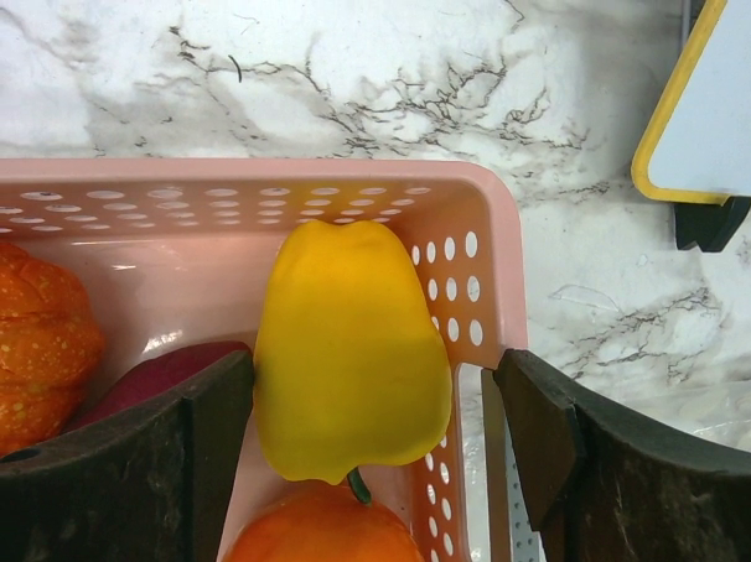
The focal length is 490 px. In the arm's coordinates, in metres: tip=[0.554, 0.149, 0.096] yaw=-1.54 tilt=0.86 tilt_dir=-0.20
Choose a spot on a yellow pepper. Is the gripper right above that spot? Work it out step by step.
Yellow pepper: pixel (351, 358)
Going straight down, the gripper lands at: (369, 354)
Error right in the picture ≈ -0.006 m
Error up in the picture ≈ -0.001 m
Picture right, in the arm's axes = (cos(yaw), sin(yaw)) = (cos(-1.54), sin(-1.54)) = (0.031, -1.000)
Picture up, in the arm's axes = (-sin(yaw), cos(yaw)) = (1.000, 0.031)
Move = error right · picture right + error up · picture up = -0.006 · (0.031, -1.000) + (-0.001) · (1.000, 0.031) = (-0.001, 0.006) m
Goal = tip + move = (0.554, 0.149) + (-0.001, 0.006) = (0.553, 0.155) m
Distance to move = √((-0.001)² + 0.006²) = 0.006 m
Lined up (within 0.02 m)? 0.006 < 0.02, so yes
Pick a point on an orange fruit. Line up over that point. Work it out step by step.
Orange fruit: pixel (322, 545)
Going straight down, the gripper lands at: (369, 354)
Error right in the picture ≈ -0.015 m
Error up in the picture ≈ -0.067 m
Picture right, in the arm's axes = (cos(yaw), sin(yaw)) = (cos(-1.54), sin(-1.54)) = (0.031, -1.000)
Picture up, in the arm's axes = (-sin(yaw), cos(yaw)) = (1.000, 0.031)
Move = error right · picture right + error up · picture up = -0.015 · (0.031, -1.000) + (-0.067) · (1.000, 0.031) = (-0.067, 0.013) m
Goal = tip + move = (0.554, 0.149) + (-0.067, 0.013) = (0.487, 0.162) m
Distance to move = √((-0.067)² + 0.013²) = 0.068 m
Lined up already (within 0.02 m)? 0.068 ≥ 0.02, so no
